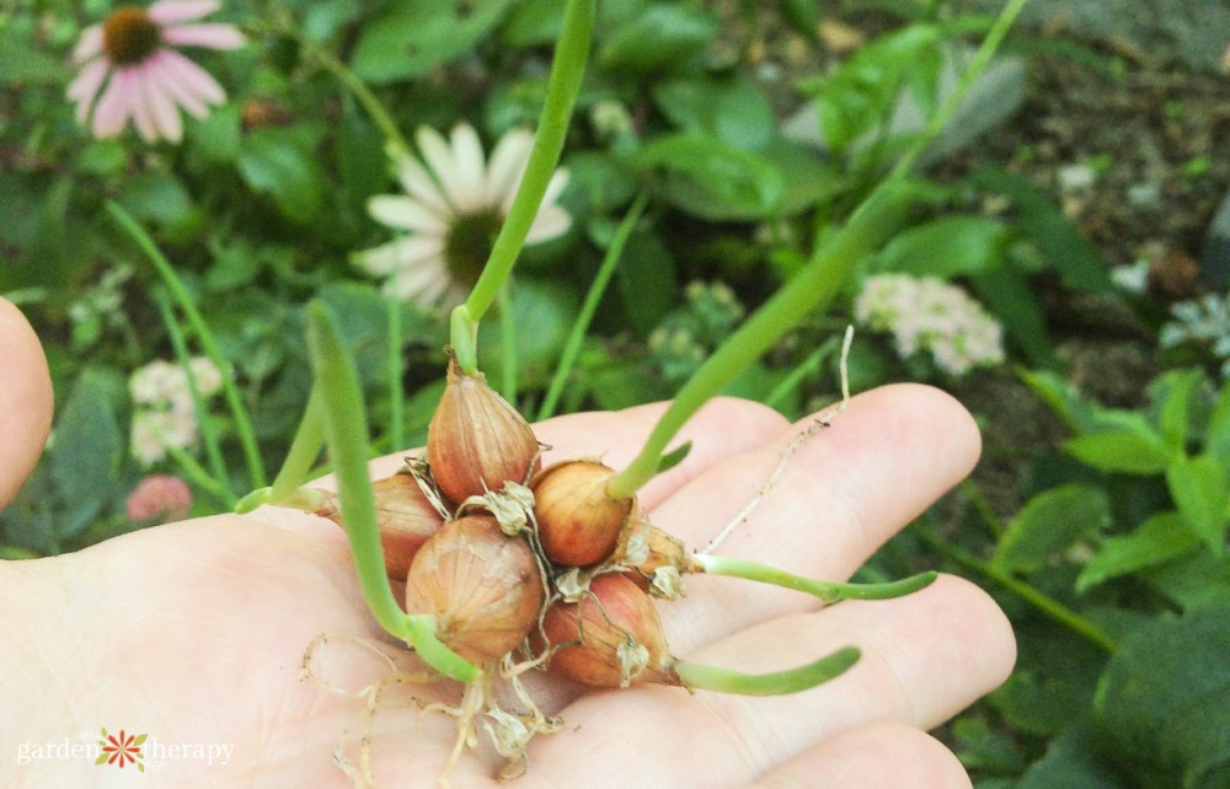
the cluster of bulbils located at (x=546, y=567) width (real) ... 47 millimetres
the white root located at (x=792, y=449) / the cluster of bulbils located at (x=546, y=567) larger ... the cluster of bulbils
camera depth of the white root located at (x=792, y=449) ... 257 millimetres
the cluster of bulbils located at (x=546, y=567) depth (from camera) ... 222 millimetres
the cluster of bulbils located at (x=546, y=567) distance from the white root located at (x=792, y=449) ... 53 millimetres
